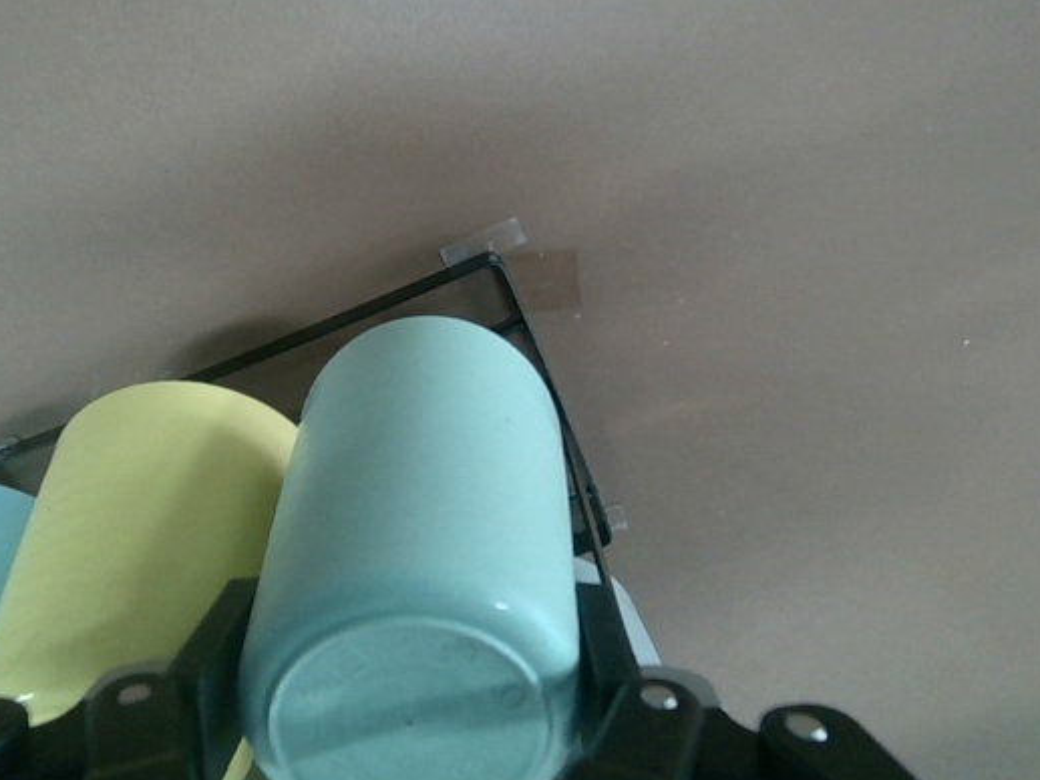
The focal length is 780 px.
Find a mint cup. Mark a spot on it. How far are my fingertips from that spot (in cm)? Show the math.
Where the fingertips would meet: pixel (424, 620), depth ~ 16.4 cm
Mint cup: pixel (413, 575), depth ~ 12.5 cm
Forward = object depth - fingertip depth = 12.5 - 16.4 = -3.9 cm
Right of the fingertips ~ 0.1 cm
Down from the fingertips ~ -2.1 cm
Straight-line distance = sqrt(forward**2 + right**2 + down**2) = sqrt((-3.9)**2 + 0.1**2 + (-2.1)**2) = 4.4 cm
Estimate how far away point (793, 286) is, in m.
0.294
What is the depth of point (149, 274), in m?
0.280
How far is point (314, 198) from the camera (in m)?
0.273
